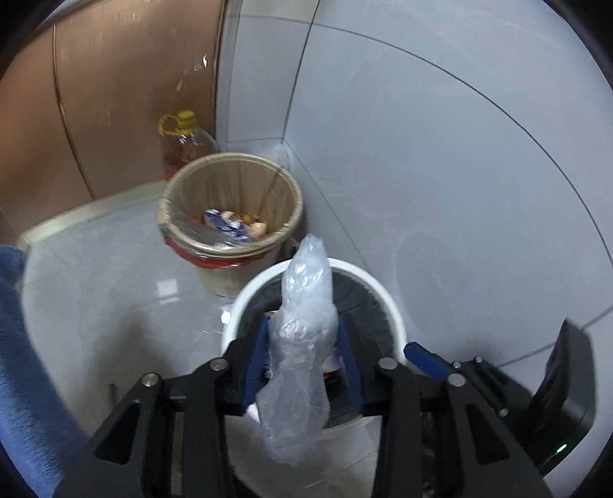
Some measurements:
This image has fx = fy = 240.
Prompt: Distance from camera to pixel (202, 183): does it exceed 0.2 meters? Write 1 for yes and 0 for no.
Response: 1

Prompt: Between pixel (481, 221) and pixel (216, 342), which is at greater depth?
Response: pixel (216, 342)

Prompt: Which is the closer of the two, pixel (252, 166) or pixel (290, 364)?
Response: pixel (290, 364)

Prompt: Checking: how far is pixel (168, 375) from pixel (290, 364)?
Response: around 0.535 meters

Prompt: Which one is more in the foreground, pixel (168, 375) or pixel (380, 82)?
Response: pixel (380, 82)

